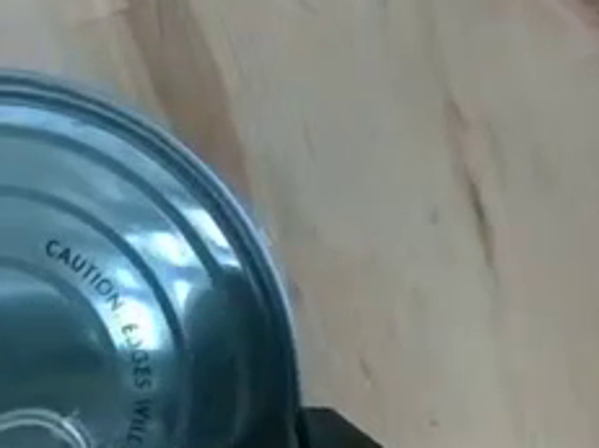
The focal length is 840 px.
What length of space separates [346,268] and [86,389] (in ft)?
0.15

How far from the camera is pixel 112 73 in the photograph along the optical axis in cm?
14.0

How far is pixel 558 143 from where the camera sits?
139mm

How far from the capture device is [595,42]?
0.14 metres

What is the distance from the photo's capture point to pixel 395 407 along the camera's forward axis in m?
0.14

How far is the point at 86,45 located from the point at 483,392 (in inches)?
3.41

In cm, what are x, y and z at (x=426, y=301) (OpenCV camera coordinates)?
(2.1, 1.3, 14.0)

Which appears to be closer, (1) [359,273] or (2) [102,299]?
(2) [102,299]

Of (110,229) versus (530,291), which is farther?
(530,291)

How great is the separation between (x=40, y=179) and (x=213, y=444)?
0.04 metres

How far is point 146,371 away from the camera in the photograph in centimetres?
11.9

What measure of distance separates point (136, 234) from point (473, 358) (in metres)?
0.06

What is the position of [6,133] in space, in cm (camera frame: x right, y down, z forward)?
(-4.1, -1.3, 11.8)

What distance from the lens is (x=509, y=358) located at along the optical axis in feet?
0.46

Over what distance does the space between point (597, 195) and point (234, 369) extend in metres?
0.06

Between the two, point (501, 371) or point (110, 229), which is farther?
point (501, 371)

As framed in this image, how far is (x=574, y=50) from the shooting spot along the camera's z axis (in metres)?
0.14

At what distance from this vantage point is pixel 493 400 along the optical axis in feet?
0.46

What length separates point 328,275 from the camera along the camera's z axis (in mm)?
140

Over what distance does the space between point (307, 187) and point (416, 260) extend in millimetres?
21

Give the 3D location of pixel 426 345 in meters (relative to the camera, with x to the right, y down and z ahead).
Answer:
(0.021, 0.020, 0.140)
